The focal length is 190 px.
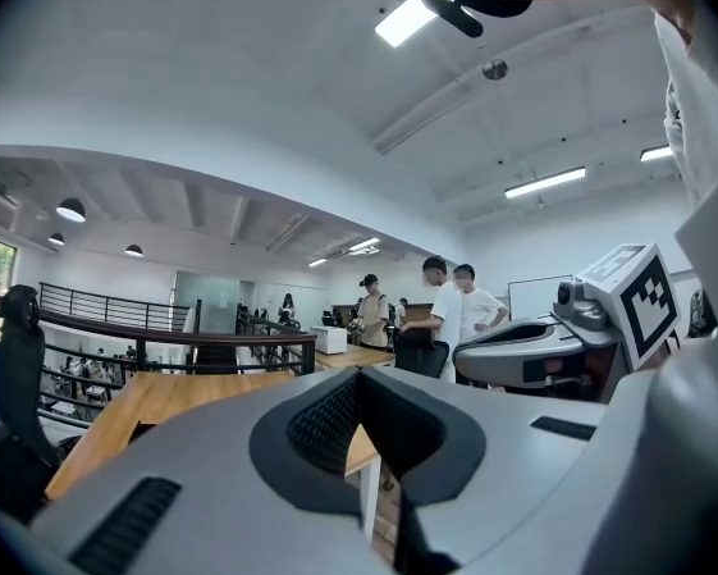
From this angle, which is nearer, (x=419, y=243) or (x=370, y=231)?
(x=370, y=231)

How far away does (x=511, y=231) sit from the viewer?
125.61 inches

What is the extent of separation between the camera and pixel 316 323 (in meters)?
5.896

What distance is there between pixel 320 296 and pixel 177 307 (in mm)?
4352

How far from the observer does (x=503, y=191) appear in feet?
8.946

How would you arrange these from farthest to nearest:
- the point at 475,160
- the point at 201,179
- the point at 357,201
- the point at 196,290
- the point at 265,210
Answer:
1. the point at 196,290
2. the point at 265,210
3. the point at 475,160
4. the point at 357,201
5. the point at 201,179

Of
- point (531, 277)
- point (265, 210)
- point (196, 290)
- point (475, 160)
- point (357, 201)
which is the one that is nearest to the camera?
point (357, 201)

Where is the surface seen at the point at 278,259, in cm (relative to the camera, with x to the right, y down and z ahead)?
(-257.3, -87.7, 581.5)

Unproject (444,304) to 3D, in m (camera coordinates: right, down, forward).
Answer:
(0.715, 0.146, 1.544)

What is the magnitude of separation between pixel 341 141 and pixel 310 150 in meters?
0.489

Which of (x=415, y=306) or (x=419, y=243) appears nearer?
(x=419, y=243)

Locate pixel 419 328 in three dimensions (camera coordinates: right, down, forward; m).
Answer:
(0.498, 0.345, 1.564)

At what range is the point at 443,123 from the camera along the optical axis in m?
1.792

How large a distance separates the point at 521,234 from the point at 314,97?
163.29 inches

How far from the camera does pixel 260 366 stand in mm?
1318

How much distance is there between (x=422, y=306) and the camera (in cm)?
472.9

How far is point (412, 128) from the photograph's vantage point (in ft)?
6.190

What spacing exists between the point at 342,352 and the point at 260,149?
2160 mm

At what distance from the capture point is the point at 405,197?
2527mm

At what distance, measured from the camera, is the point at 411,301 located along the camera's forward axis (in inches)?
195.95

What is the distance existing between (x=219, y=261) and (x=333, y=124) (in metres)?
5.200

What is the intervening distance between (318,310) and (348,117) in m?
5.086

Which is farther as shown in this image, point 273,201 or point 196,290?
point 196,290
